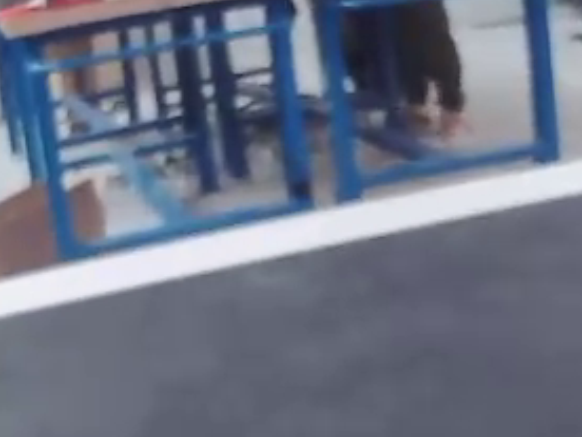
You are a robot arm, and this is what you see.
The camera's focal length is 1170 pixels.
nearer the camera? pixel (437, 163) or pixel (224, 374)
pixel (224, 374)
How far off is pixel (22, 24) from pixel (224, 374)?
around 227.9cm
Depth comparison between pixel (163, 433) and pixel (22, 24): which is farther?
pixel (22, 24)
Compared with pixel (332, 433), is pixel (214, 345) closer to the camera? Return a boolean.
false
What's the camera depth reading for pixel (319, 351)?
around 79.5cm
